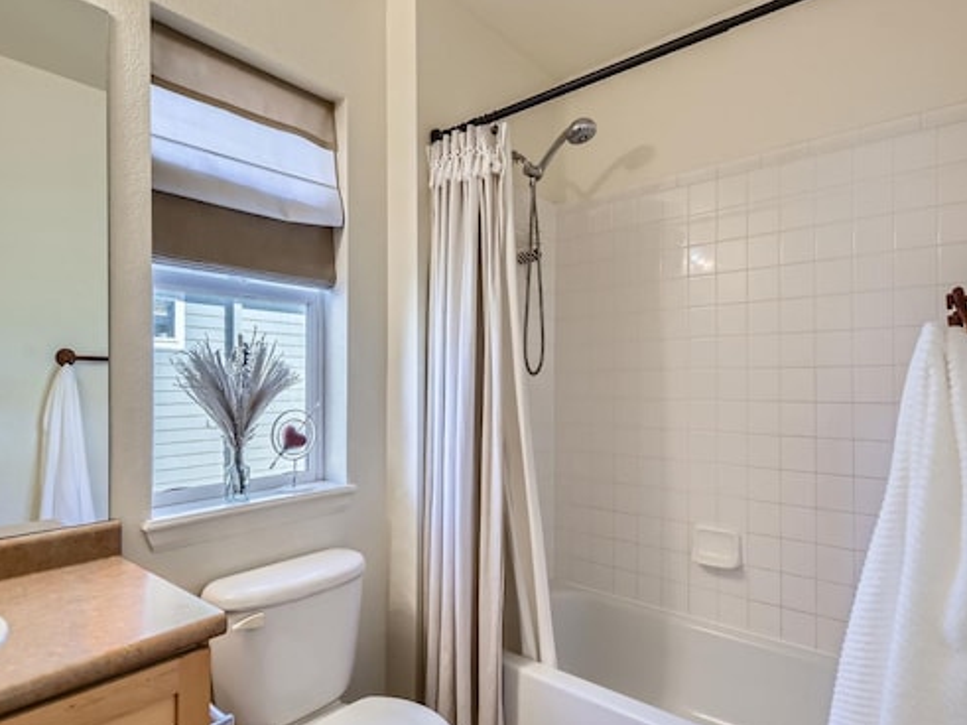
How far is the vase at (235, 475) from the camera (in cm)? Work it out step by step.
Edge pixels: (228, 443), (229, 501)
Physical size ≈ 16.8 cm
Size in pixels = sqrt((229 - 228)^2 + (501 - 443)^2) = 58 px
Focal length ≈ 550 px
Depth = focal length * physical size / size in pixels = 550 * 16.8 / 58 = 159.3 cm
